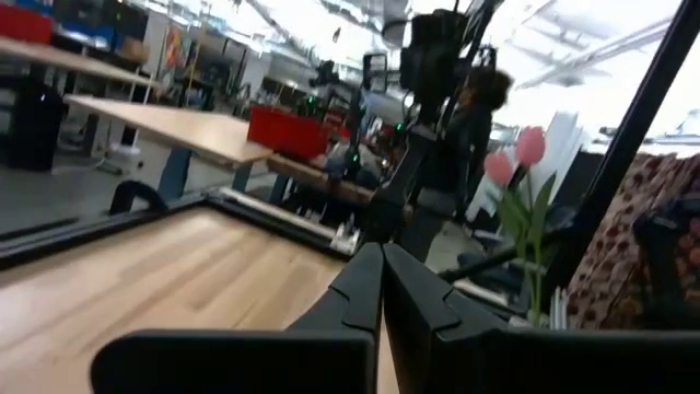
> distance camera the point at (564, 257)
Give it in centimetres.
67
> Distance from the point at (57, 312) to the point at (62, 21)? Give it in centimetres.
455
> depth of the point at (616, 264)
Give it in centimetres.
249
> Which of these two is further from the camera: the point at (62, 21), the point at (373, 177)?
point at (62, 21)
